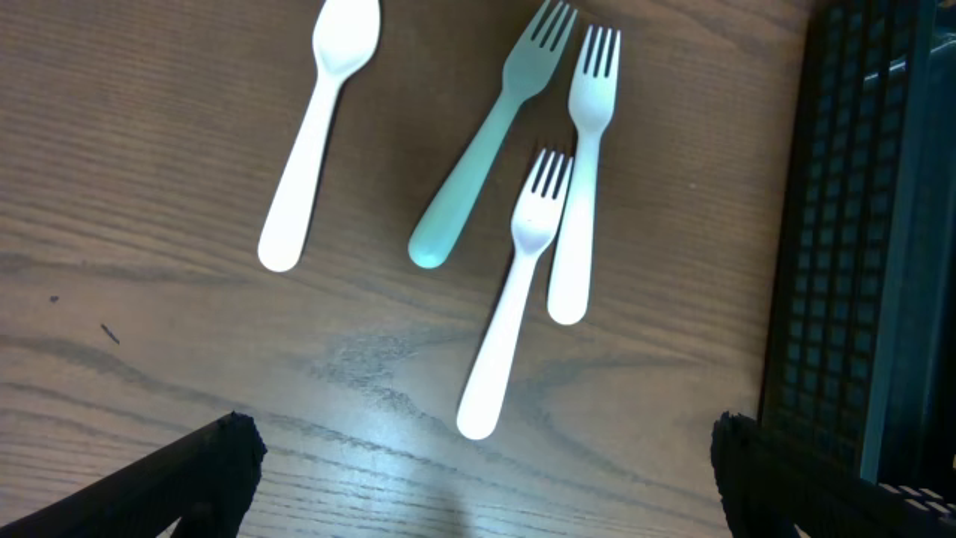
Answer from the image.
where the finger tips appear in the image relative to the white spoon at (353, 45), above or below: below
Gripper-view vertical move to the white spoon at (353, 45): up
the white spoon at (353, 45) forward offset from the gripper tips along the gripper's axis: 21.3 centimetres
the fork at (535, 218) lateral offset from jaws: right 3.0 centimetres
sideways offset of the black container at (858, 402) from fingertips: right 16.3 centimetres
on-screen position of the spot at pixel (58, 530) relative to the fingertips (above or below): below
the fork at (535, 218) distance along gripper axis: 18.1 centimetres
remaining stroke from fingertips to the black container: 9.0 centimetres
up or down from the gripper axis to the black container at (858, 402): down
